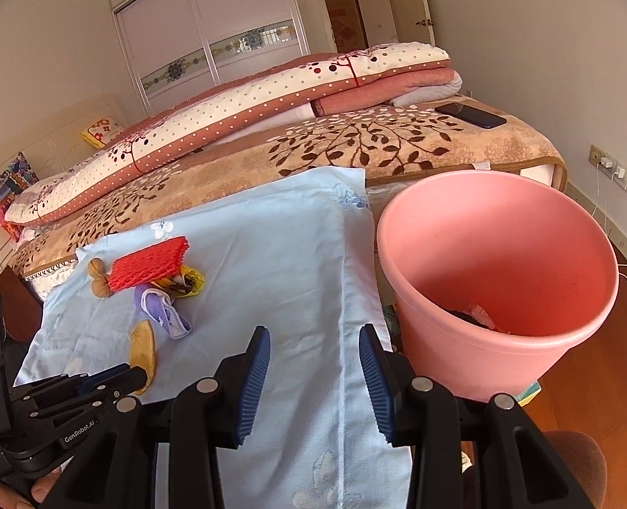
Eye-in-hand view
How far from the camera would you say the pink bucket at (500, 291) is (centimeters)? 31.4
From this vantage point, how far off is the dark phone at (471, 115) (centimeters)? 43.9
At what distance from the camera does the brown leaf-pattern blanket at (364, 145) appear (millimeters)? 432
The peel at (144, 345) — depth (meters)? 0.207
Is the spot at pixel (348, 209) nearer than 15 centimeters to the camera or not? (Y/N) N.
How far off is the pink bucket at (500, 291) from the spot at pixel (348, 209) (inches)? 9.2
